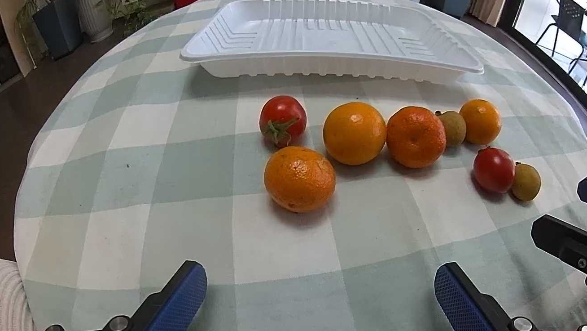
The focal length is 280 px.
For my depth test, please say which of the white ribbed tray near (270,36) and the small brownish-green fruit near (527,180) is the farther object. the white ribbed tray
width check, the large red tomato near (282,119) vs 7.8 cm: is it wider nope
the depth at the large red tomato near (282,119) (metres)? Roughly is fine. roughly 0.18 m
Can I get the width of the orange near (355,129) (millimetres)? roughly 40 mm
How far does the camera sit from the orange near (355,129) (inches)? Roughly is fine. roughly 6 in
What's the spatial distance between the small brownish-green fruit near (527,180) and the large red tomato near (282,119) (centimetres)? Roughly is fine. roughly 18 cm
